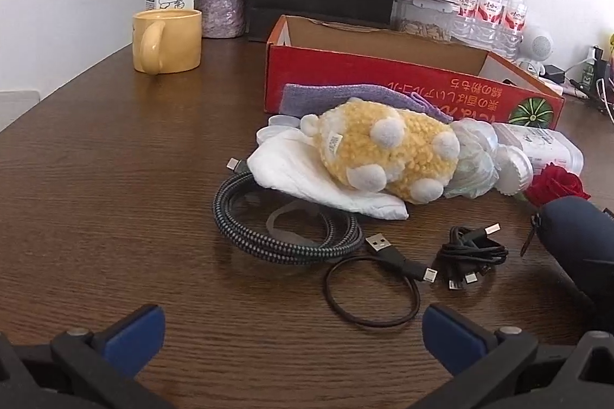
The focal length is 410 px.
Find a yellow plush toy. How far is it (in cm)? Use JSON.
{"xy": [373, 147], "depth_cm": 22.9}
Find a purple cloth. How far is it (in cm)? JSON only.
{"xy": [301, 100], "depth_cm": 32.0}
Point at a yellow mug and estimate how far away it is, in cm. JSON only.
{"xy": [165, 34], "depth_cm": 45.7}
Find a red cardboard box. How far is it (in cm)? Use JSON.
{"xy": [466, 81], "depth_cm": 35.7}
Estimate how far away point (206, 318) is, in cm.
18.4
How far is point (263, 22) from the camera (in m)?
0.68
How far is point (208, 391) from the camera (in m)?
0.15
